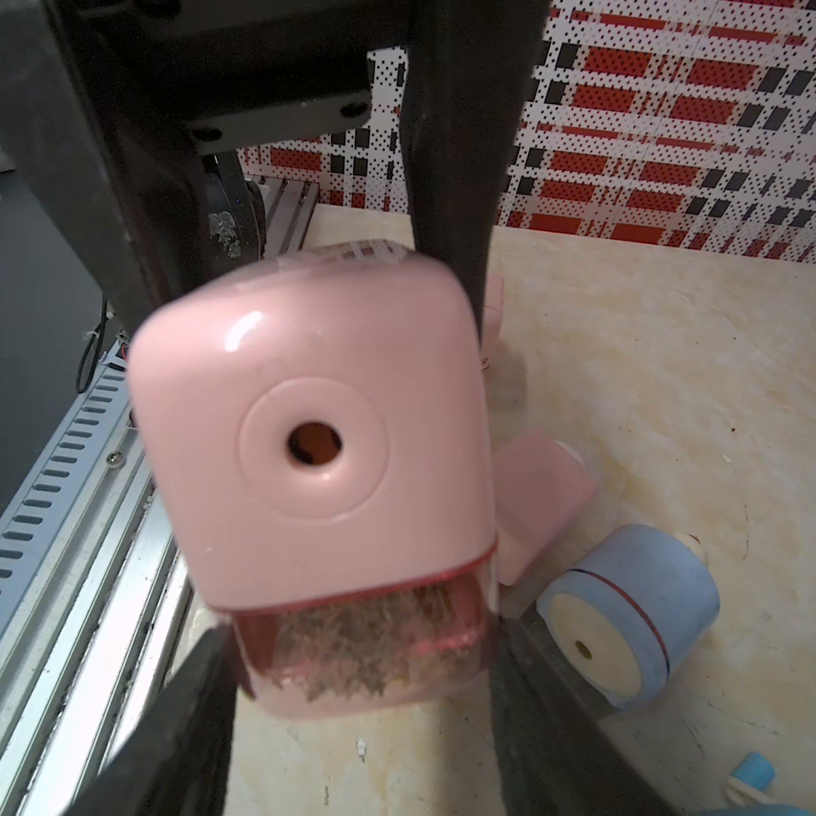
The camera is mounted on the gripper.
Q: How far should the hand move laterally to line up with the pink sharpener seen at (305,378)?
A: 0.3 in left
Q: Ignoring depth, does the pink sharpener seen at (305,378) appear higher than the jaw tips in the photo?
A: yes
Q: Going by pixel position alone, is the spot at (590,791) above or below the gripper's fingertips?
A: below
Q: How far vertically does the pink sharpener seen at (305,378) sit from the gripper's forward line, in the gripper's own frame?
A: 2.4 in up
